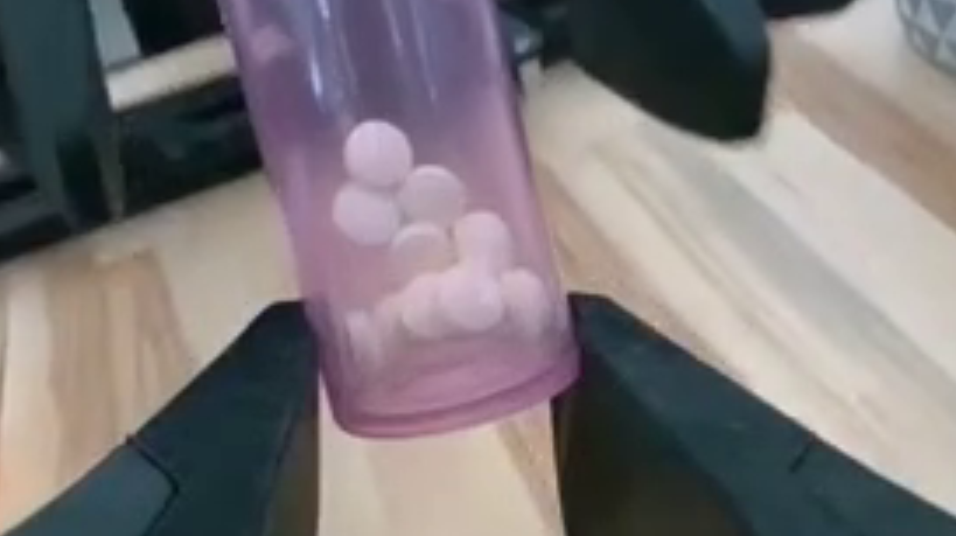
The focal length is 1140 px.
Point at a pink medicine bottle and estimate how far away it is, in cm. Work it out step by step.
Pixel: (355, 47)
Edges: (241, 64), (494, 10)
Span in the image = √((494 − 241)² + (64 − 10)²) = 259 px
Actual span ≈ 2.2 cm
Depth = focal length × actual span ÷ span in the image = 1140 × 2.2 ÷ 259 = 9.7 cm
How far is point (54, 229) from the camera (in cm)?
56.4
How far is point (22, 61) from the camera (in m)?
0.12
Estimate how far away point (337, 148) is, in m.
0.09
